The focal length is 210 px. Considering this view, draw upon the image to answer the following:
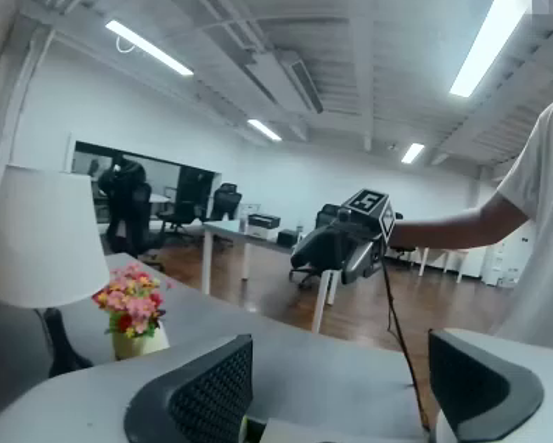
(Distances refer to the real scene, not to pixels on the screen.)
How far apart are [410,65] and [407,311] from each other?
3.022m

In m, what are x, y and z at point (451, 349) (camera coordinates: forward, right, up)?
(0.066, 0.076, -0.061)

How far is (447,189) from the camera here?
3.648 m

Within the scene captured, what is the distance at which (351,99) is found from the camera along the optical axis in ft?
9.643

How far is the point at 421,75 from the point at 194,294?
293.5cm

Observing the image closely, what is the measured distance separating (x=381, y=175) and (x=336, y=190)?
1.067 m

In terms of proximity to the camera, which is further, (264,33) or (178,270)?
(178,270)

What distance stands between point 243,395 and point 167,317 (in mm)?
585

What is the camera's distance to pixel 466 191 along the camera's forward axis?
346.9 centimetres

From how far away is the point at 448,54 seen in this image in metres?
1.297

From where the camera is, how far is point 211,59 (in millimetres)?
2612

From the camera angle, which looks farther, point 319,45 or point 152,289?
point 319,45

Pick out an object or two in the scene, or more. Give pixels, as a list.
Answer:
- lamp [41, 238]

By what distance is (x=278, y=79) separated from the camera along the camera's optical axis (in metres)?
2.555

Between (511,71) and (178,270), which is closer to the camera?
(511,71)

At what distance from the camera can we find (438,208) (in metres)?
3.737

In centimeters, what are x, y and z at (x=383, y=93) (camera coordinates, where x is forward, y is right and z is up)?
(245.3, 141.3, 184.6)

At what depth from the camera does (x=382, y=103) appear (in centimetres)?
269.7
